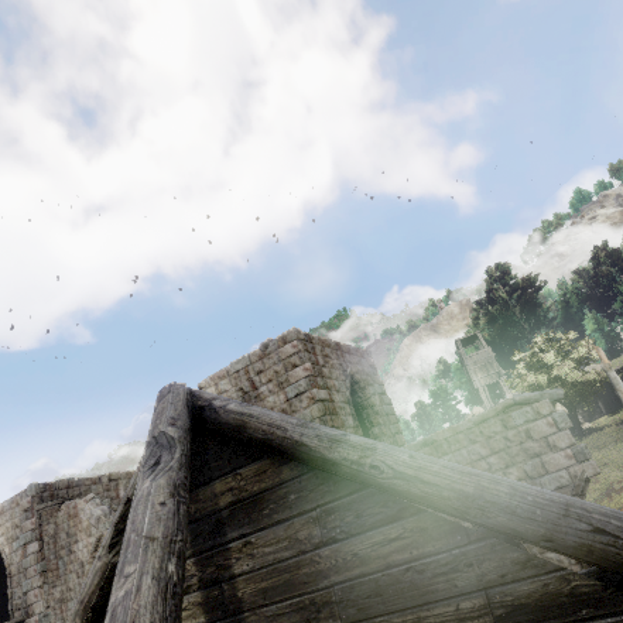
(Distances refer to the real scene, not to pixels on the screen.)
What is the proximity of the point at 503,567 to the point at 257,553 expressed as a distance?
8.57ft

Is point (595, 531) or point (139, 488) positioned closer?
point (595, 531)

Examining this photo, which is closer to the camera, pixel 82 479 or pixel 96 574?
pixel 96 574

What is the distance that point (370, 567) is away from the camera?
4.20m

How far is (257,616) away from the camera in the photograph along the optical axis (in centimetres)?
483

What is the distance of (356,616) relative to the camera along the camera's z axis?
4.20 metres

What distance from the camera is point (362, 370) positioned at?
1753 centimetres

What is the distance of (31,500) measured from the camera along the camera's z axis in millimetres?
18807

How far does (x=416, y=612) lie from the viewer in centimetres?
390

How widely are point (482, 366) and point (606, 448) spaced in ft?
92.2

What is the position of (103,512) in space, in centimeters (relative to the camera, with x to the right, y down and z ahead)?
(-760, 751, 1737)

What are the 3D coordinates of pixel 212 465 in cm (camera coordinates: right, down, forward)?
(-116, 186, 551)

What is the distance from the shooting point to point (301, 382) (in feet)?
45.3

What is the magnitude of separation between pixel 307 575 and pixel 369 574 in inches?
28.4

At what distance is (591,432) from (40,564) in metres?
31.9

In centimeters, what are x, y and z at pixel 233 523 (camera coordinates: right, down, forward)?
(-86, 242, 519)

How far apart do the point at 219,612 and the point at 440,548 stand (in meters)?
2.80

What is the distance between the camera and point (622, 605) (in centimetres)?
307

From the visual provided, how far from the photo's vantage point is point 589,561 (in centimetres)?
317

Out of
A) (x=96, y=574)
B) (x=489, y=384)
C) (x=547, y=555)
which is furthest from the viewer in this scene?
(x=489, y=384)

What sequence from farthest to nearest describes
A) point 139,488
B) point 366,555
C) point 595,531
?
point 366,555 > point 139,488 > point 595,531

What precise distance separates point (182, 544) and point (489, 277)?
182 ft

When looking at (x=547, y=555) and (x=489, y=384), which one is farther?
(x=489, y=384)
